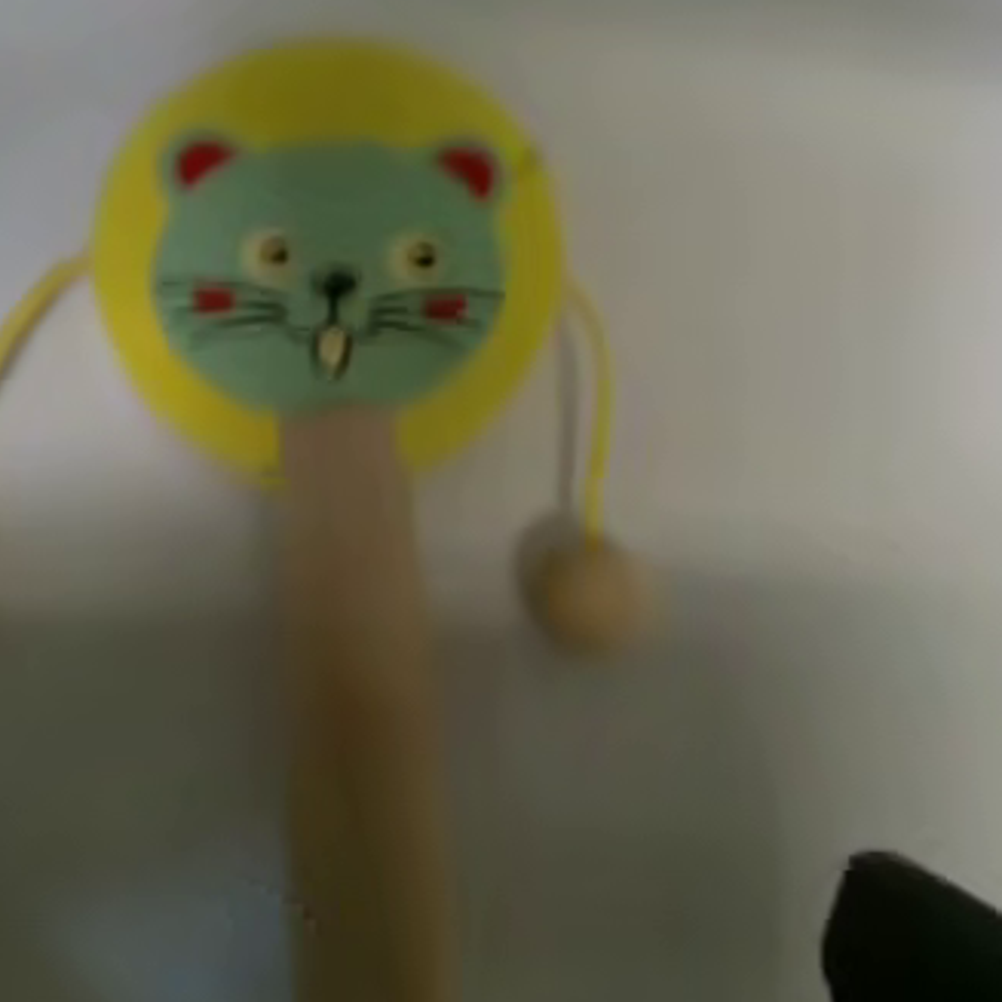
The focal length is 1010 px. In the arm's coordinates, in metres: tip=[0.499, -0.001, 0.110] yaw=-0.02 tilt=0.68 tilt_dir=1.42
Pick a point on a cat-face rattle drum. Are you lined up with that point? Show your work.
Cat-face rattle drum: at (332, 329)
Where the gripper would land if it went straight down: (356, 857)
Gap right in the image ~ -0.004 m
Gap up in the image ~ 0.054 m
Image right, in the arm's axes = (cos(yaw), sin(yaw)) = (cos(-0.02), sin(-0.02)) = (1.000, -0.020)
Image up, in the arm's axes = (-sin(yaw), cos(yaw)) = (0.020, 1.000)
Move = gap right * image right + gap up * image up = -0.004 * (1.000, -0.020) + 0.054 * (0.020, 1.000) = (-0.003, 0.054) m
Target = tip + move = (0.499, -0.001) + (-0.003, 0.054) = (0.496, 0.053) m
Distance to move = sqrt((-0.003)**2 + 0.054**2) = 0.054 m
Lined up (within 0.02 m)? 0.054 >= 0.02, so no
